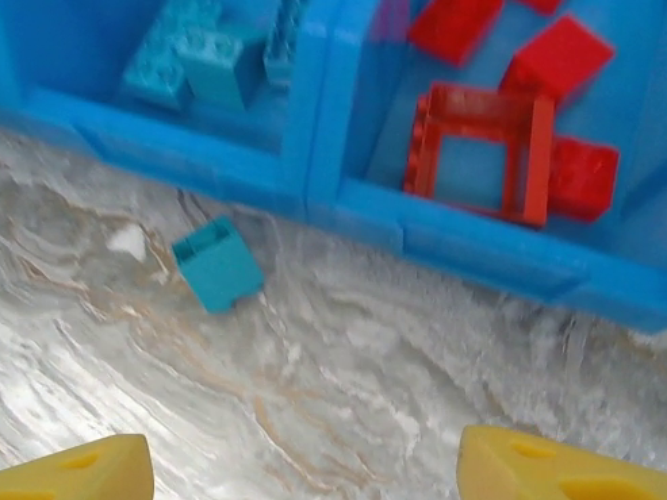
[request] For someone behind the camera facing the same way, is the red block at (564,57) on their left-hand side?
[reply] No.
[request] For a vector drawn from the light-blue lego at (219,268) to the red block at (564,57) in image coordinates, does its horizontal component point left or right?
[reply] Right.
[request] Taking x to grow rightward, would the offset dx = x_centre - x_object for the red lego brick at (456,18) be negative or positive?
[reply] Negative.
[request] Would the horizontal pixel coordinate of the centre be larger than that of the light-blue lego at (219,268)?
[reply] Yes.
